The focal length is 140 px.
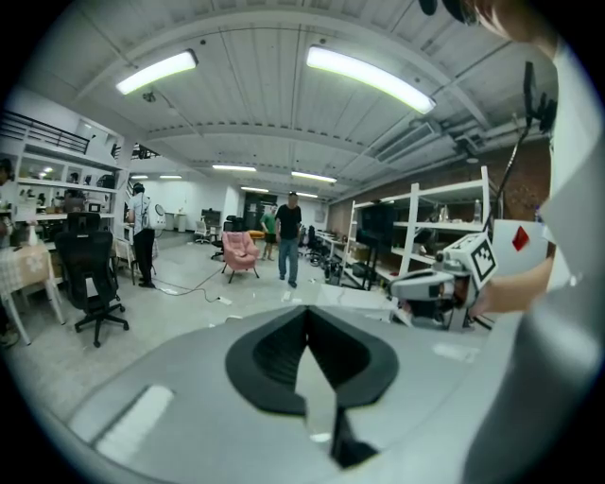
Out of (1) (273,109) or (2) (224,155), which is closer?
(1) (273,109)

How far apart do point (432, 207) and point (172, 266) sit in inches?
201.51

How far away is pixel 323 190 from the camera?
5450 mm

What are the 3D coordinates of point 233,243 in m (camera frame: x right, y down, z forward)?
(-1.481, 0.150, 2.828)

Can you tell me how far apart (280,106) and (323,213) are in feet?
15.031

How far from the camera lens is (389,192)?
123.86 inches

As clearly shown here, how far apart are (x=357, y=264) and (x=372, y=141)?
93.24 inches

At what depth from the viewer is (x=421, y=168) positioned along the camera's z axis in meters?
2.048

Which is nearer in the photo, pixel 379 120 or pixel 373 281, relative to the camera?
pixel 379 120

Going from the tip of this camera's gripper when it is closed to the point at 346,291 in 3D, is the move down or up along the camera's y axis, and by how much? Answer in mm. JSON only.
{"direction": "down", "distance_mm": 765}

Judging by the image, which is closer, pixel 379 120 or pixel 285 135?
pixel 379 120

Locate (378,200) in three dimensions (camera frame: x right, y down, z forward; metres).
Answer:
(1.341, -0.641, 2.366)

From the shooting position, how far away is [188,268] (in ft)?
8.158

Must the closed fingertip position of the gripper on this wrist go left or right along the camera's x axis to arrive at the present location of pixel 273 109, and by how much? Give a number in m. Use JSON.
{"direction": "left", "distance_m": 0.479}

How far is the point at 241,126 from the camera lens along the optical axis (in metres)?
2.084

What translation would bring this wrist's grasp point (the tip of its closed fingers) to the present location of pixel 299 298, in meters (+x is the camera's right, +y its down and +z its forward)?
(-0.090, 0.971, 2.131)

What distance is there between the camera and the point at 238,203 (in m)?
5.330

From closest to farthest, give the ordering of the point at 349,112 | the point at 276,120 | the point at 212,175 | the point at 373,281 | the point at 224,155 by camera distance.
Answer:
the point at 349,112, the point at 276,120, the point at 373,281, the point at 224,155, the point at 212,175

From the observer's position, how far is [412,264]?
208.8 cm

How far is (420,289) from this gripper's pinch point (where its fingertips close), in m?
0.182

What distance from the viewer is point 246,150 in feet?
10.626

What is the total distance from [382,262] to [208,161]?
5744mm

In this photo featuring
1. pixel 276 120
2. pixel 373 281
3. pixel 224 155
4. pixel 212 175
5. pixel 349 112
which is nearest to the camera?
pixel 349 112

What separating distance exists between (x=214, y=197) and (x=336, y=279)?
466.0 centimetres

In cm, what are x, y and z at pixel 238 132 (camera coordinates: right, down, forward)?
(-117.1, -185.6, 209.2)

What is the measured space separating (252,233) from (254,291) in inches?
69.14

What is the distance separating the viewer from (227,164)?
3.319m
